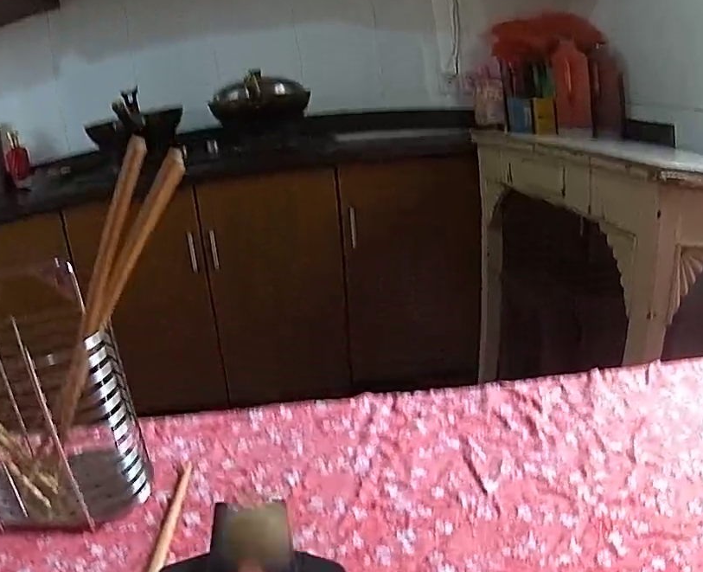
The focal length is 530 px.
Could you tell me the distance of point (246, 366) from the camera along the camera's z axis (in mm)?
1525

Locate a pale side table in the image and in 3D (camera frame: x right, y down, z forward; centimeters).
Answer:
(667, 240), at (48.9, -9.2, 71.4)

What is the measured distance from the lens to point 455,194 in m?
1.471

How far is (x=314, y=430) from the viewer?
16.26 inches

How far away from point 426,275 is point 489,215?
0.261 metres

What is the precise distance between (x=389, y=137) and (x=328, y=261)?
0.566 meters

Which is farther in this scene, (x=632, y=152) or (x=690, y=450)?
(x=632, y=152)

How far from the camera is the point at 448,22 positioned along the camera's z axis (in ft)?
6.116

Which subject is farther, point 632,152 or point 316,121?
point 316,121

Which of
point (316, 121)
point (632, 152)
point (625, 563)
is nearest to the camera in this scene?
point (625, 563)

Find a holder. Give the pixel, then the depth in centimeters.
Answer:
(102,468), 30.7 centimeters

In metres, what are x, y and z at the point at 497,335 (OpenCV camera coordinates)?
(0.428, 0.130, 1.510)

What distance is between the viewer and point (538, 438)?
39.4cm

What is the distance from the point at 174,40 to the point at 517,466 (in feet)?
6.057

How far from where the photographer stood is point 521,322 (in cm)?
126.2

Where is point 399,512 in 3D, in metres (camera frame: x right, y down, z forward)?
(0.034, 0.143, 0.320)

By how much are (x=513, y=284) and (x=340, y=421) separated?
37.73 inches

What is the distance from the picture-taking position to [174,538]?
29.4 cm

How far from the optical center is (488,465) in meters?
0.363
